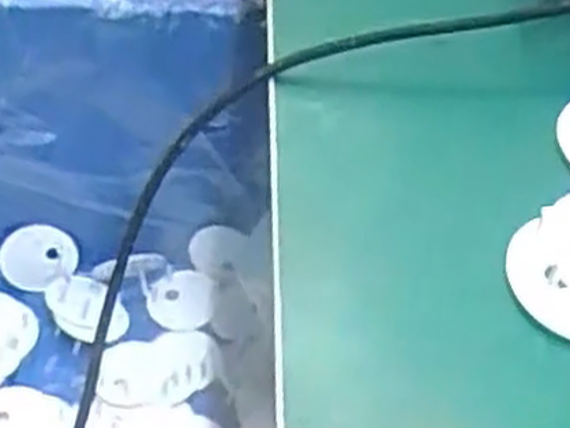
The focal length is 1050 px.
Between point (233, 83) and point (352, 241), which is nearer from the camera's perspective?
point (352, 241)

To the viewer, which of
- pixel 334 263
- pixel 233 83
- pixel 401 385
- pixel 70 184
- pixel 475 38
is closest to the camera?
pixel 401 385

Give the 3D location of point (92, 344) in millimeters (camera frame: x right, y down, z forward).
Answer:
(-153, 104, 846)

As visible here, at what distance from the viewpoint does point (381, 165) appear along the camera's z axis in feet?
1.380

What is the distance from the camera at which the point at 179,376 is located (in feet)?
2.729

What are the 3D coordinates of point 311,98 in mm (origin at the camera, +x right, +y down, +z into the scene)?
(11, -48, 446)

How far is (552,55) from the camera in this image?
450 mm

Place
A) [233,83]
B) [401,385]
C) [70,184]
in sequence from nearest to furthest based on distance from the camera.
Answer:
[401,385], [233,83], [70,184]

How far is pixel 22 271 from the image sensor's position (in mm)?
868

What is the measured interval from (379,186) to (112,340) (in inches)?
19.89

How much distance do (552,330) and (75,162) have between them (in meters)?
0.492

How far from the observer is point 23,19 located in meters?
0.701

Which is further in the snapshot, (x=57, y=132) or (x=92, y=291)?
(x=92, y=291)

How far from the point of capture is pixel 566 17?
1.468 feet

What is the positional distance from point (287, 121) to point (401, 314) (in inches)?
4.58

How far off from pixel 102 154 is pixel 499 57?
0.411 meters

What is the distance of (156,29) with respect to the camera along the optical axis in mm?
695

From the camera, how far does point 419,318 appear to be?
1.222 feet

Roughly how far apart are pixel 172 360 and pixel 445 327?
0.498 m

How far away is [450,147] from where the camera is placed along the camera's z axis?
421 mm

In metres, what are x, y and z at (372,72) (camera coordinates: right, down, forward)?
(0.037, -0.059, 0.440)

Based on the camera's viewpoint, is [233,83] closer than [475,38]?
No

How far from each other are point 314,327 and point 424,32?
14.2cm
